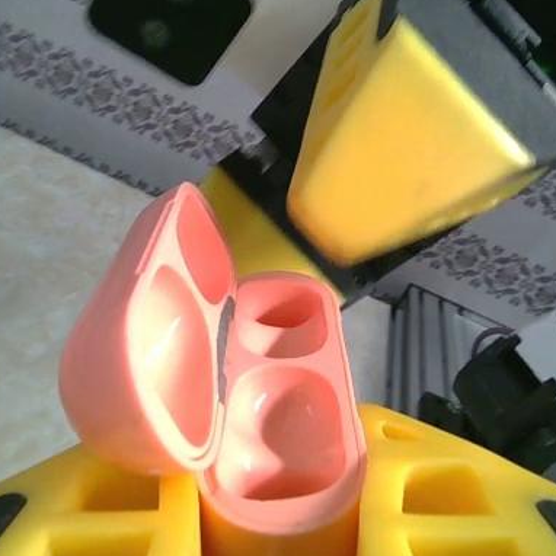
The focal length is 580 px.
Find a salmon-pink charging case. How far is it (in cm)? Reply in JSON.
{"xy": [216, 376], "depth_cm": 7.7}
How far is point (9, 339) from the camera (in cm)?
47.0
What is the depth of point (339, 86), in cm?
10.7
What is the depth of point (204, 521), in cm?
6.5
